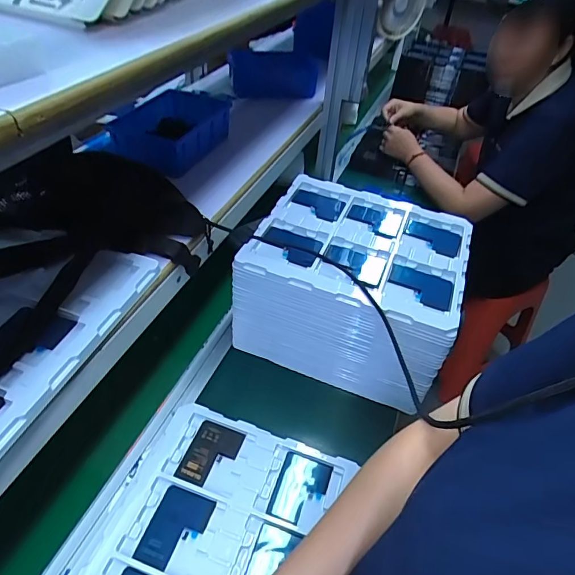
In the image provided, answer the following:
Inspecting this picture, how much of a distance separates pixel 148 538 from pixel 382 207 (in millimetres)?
591

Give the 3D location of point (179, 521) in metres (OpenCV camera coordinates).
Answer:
(-0.133, 0.288, 0.545)

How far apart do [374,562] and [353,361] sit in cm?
39.4

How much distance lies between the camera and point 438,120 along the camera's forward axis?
1.326m

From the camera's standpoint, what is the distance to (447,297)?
62.4cm

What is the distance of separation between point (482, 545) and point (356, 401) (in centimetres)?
51.1

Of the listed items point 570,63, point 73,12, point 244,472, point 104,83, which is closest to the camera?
point 104,83

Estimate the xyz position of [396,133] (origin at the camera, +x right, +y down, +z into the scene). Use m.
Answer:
(0.295, -0.416, 1.194)

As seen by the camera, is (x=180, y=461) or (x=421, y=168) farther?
(x=421, y=168)

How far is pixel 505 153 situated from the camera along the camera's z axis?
1034mm

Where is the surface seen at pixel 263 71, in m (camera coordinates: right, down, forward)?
(-0.055, -0.490, 1.007)

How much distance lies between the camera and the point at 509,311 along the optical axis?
1328 millimetres

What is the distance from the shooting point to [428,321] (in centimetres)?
57.4

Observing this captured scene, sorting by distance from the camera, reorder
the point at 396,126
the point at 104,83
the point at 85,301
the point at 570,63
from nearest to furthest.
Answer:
the point at 104,83 < the point at 85,301 < the point at 570,63 < the point at 396,126

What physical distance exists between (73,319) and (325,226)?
40.0cm

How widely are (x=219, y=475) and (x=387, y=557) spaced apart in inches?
14.55

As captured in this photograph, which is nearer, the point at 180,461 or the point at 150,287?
the point at 150,287

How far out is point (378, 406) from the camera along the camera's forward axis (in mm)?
701

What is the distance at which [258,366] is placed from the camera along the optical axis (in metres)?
0.746

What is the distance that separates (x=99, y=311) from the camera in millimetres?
479

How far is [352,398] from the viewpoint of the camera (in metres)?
0.709

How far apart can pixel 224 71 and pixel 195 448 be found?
0.835 metres

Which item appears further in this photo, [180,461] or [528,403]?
[180,461]
